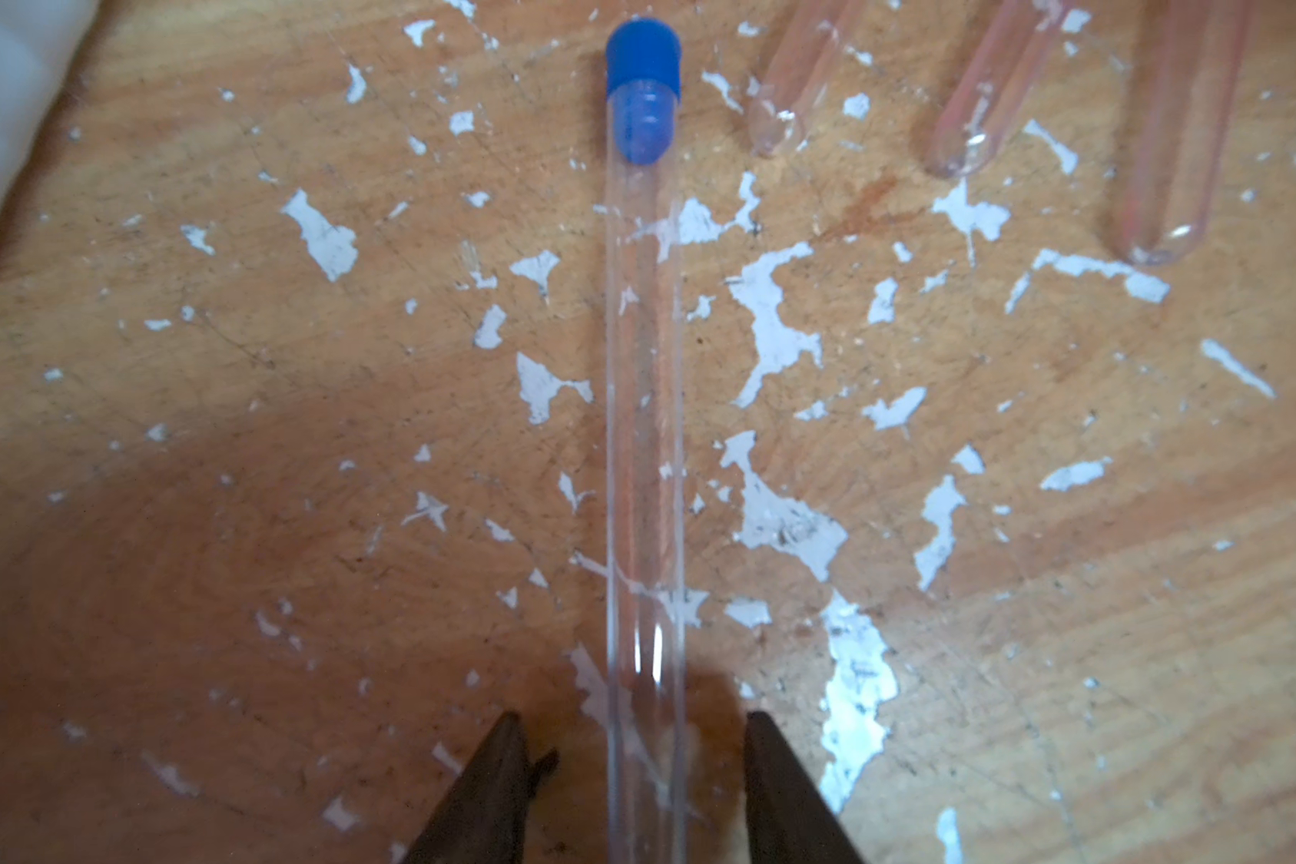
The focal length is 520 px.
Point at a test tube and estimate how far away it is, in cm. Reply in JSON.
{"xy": [641, 398], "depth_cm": 10.2}
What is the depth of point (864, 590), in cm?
10.3
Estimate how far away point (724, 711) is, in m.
0.099
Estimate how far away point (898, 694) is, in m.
0.101
